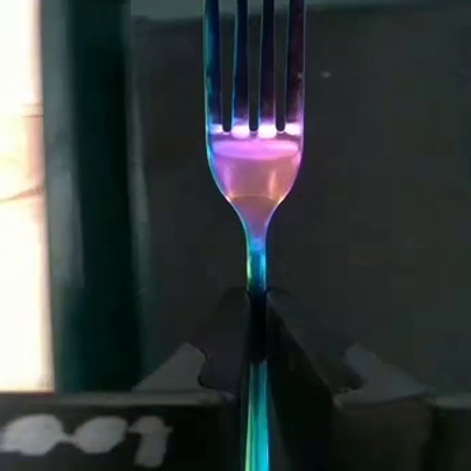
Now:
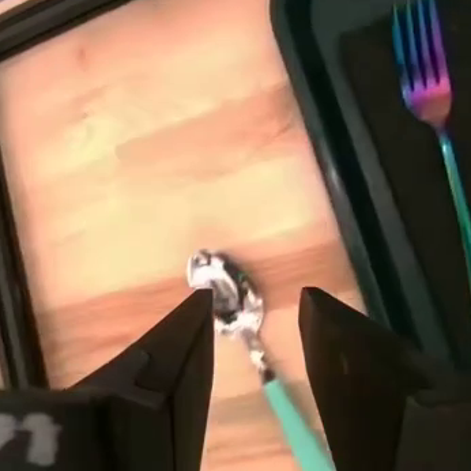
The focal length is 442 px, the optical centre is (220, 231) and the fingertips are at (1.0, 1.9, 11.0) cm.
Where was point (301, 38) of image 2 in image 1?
[88, 12]
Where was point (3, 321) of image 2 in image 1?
out of view
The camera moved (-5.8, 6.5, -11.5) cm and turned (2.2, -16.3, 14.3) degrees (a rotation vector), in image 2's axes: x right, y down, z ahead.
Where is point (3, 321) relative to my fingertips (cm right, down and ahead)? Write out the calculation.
Match in image 1: out of view, so can't triangulate
Depth by eye ≈ 29.8 cm
Right of the camera ≈ -14.8 cm
Down from the camera ≈ 6.1 cm
From the fingertips = (right, down, depth) − fingertips = (-14.8, 6.1, 29.8) − (1.0, 1.9, 11.0) = (-15.8, 4.2, 18.8) cm
Is that point where the fingertips would close? no
